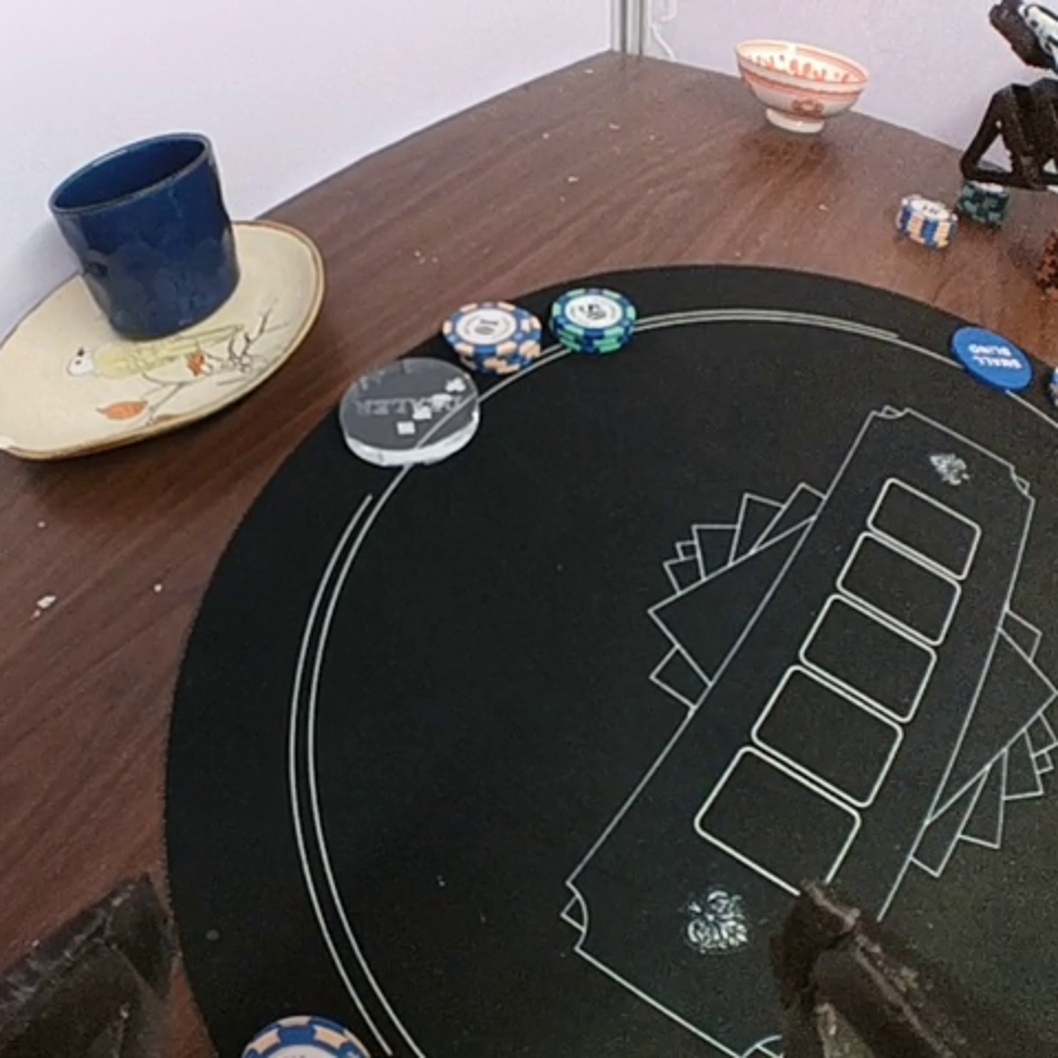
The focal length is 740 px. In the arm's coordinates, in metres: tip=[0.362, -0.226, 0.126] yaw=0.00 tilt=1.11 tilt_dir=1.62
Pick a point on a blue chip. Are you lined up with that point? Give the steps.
Blue chip: at (990, 358)
Where the gripper would land if lowered vertically: (511, 999)
Offset right in the picture: about 0.263 m
Offset up in the picture: about 0.260 m
Picture right, in the arm's axes = (cos(yaw), sin(yaw)) = (cos(0.00), sin(0.00)) = (1.000, 0.000)
Picture up, in the arm's axes = (-sin(yaw), cos(yaw)) = (0.000, 1.000)
Move = offset right * picture right + offset up * picture up = 0.263 * (1.000, 0.000) + 0.260 * (0.000, 1.000) = (0.263, 0.260) m
New position = tip + move = (0.362, -0.226) + (0.263, 0.260) = (0.625, 0.034) m
Length of the move = sqrt(0.263^2 + 0.260^2) = 0.370 m
Lined up (within 0.02 m)? 0.370 >= 0.02, so no
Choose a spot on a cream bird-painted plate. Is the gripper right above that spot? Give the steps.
Cream bird-painted plate: at (71, 386)
Where the gripper would land if lowered vertically: (511, 999)
Offset right in the picture: about -0.222 m
Offset up in the picture: about 0.271 m
Picture right, in the arm's axes = (cos(yaw), sin(yaw)) = (cos(0.00), sin(0.00)) = (1.000, 0.000)
Picture up, in the arm's axes = (-sin(yaw), cos(yaw)) = (0.000, 1.000)
Move = offset right * picture right + offset up * picture up = -0.222 * (1.000, 0.000) + 0.271 * (0.000, 1.000) = (-0.222, 0.271) m
New position = tip + move = (0.362, -0.226) + (-0.222, 0.271) = (0.140, 0.045) m
Length of the move = sqrt((-0.222)^2 + 0.271^2) = 0.350 m
Lined up (within 0.02 m)? 0.350 >= 0.02, so no
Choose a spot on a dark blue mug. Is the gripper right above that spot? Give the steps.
Dark blue mug: at (144, 221)
Where the gripper would land if lowered vertically: (511, 999)
Offset right in the picture: about -0.157 m
Offset up in the picture: about 0.296 m
Picture right, in the arm's axes = (cos(yaw), sin(yaw)) = (cos(0.00), sin(0.00)) = (1.000, 0.000)
Picture up, in the arm's axes = (-sin(yaw), cos(yaw)) = (0.000, 1.000)
Move = offset right * picture right + offset up * picture up = -0.157 * (1.000, 0.000) + 0.296 * (0.000, 1.000) = (-0.157, 0.296) m
New position = tip + move = (0.362, -0.226) + (-0.157, 0.296) = (0.205, 0.070) m
Length of the move = sqrt((-0.157)^2 + 0.296^2) = 0.335 m
Lined up (within 0.02 m)? 0.335 >= 0.02, so no
